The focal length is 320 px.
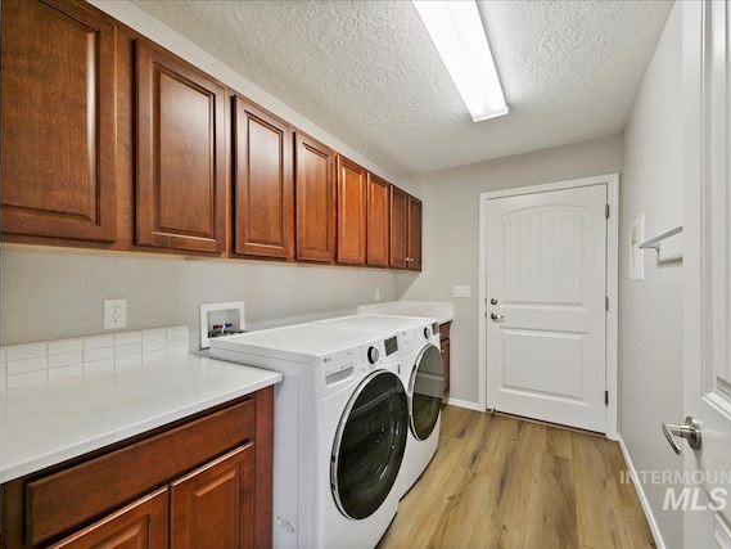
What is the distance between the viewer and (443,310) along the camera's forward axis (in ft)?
10.3

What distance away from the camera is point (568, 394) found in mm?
2590

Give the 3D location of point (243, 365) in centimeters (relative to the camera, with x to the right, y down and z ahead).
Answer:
(-51, 38, 137)

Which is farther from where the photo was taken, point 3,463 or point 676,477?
point 676,477

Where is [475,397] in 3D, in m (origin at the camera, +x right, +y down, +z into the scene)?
(1.02, 1.13, 2.97)

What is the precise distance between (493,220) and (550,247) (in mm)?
512

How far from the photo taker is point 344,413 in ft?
4.03

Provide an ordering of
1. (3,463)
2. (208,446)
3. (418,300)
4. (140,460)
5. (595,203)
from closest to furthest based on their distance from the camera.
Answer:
(3,463) < (140,460) < (208,446) < (595,203) < (418,300)

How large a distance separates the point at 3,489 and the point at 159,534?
1.32ft

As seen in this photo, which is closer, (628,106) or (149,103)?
(149,103)

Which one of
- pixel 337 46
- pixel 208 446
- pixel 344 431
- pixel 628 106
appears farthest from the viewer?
pixel 628 106

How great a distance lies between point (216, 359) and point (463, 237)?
7.75ft

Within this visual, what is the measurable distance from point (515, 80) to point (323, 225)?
1.32 meters

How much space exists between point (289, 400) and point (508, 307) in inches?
87.6

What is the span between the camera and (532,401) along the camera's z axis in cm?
272

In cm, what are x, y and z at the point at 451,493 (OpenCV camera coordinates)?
(49, 125, 184)

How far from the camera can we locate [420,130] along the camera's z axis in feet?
7.62

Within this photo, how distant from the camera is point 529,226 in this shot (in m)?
2.72

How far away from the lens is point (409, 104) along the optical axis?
1.98m

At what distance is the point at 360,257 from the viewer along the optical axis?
2.26 m

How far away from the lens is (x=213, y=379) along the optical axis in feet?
3.83

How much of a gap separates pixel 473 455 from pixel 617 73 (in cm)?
243
